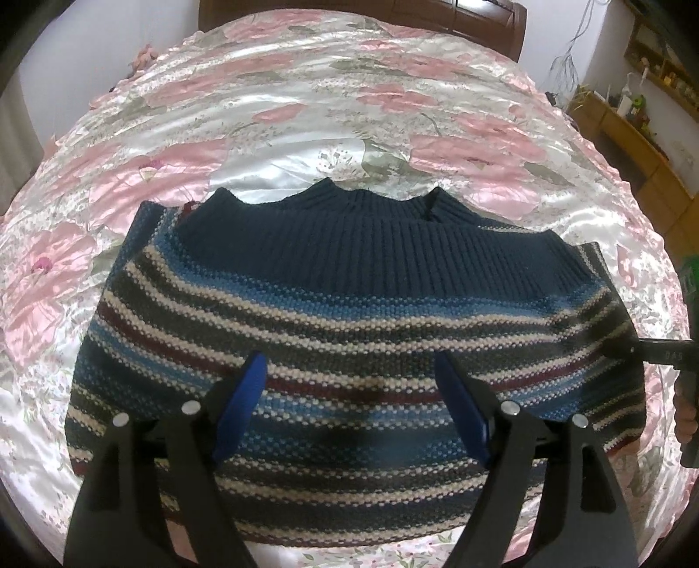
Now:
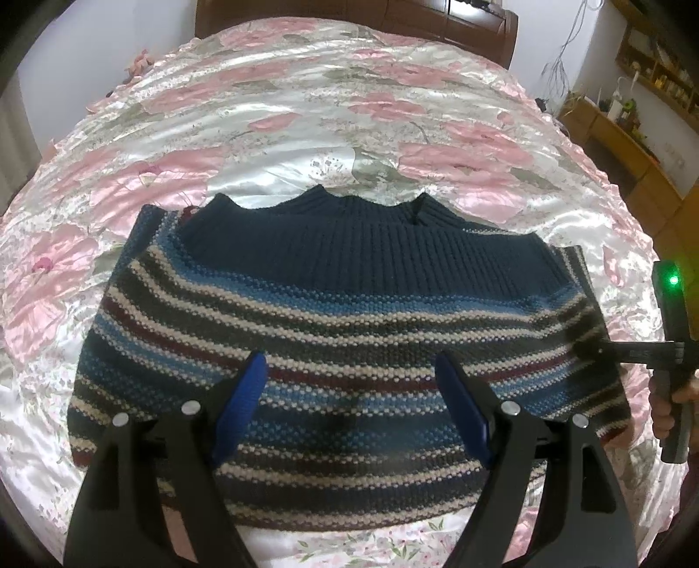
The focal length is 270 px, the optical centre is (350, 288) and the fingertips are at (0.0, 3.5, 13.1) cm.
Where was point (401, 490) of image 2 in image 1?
[411, 506]
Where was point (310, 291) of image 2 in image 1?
[317, 293]
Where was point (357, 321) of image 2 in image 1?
[367, 327]
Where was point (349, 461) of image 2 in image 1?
[357, 476]
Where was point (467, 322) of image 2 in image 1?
[484, 327]
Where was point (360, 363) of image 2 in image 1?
[371, 374]
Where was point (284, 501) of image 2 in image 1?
[289, 518]
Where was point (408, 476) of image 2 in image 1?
[419, 491]
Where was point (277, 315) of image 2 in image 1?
[282, 319]
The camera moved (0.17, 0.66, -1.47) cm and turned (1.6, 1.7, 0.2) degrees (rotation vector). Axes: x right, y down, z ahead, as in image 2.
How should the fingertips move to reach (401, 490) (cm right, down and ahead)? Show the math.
Match in image 1: (411, 506)
Lens distortion: too large to triangulate
Estimated depth ~ 12.7 cm
Right of the camera ~ 3.0 cm
Down from the camera ~ 12.1 cm
Offset = (right, down, depth) - fingertips = (3.0, 12.1, 12.7) - (0.0, 3.5, 13.1) = (3.0, 8.6, -0.4) cm
Is that point where the fingertips would close? no
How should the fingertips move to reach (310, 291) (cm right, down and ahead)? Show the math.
Match in image 1: (317, 293)
Lens distortion: small
Corrected for the turn = (317, 293) rotated by (-1.6, -1.7, -0.2) degrees = (309, 301)
Parallax in y = 301 - 291 = 10 px
Pixels from centre = 301 - 288 = 13 px
Depth = (focal length * move down - pixels from centre * move ahead) / parallax = (270 * 0.66 - 13 * (-1.47)) / 10 = (178.2 - (-19.11)) / 10 = 197.31 / 10 = 19.7 cm
Right of the camera = (x - centre x) * depth / focal length = (310 - 350) * 19.7 / 270 = -2.9 cm
Down from the camera = (y - centre y) * depth / focal length = (291 - 288) * 19.7 / 270 = 0.2 cm
Offset = (right, down, depth) - fingertips = (-2.9, 0.2, 19.7) - (0.0, 3.5, 13.1) = (-2.9, -3.3, 6.6) cm
Is that point where the fingertips would close? no
